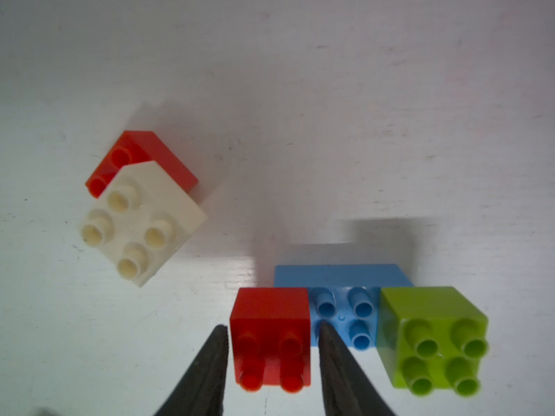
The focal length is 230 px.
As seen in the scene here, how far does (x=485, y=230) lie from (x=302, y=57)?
0.373 feet

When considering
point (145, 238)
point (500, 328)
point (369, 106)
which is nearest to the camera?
point (145, 238)

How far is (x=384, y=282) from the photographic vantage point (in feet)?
0.354

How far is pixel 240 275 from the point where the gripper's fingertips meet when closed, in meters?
0.042

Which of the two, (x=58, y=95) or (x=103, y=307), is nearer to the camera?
(x=58, y=95)

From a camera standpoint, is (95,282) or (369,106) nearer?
(369,106)

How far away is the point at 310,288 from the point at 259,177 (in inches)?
2.15

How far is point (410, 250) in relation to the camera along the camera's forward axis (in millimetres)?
118

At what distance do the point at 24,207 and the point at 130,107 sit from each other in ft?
0.273

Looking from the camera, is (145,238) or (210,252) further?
(210,252)

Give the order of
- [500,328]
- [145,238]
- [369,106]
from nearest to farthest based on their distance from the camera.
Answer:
1. [145,238]
2. [369,106]
3. [500,328]

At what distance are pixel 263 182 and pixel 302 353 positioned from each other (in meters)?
0.071

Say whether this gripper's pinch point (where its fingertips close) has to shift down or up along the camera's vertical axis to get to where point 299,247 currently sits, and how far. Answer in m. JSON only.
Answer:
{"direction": "up", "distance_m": 0.030}

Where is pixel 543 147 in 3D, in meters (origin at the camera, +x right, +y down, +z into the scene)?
(0.114, -0.024, 0.101)

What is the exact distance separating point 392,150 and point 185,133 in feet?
0.320

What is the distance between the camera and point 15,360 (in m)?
0.155

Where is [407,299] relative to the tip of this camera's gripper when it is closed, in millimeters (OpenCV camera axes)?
(54, -14, 0)

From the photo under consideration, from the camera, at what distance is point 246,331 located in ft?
0.290

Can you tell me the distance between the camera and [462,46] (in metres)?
0.094

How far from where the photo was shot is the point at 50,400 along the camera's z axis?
16.3cm

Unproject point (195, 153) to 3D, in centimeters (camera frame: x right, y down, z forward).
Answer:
(-4.0, -2.5, 11.3)

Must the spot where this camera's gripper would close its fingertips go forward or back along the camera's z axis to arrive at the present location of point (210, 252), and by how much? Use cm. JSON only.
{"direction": "forward", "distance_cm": 3.2}

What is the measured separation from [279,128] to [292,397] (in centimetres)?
15.5

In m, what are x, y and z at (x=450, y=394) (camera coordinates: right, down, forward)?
(0.102, 0.103, 0.140)

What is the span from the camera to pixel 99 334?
146 millimetres

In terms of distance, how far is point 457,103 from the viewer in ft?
0.326

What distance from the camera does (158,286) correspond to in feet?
0.443
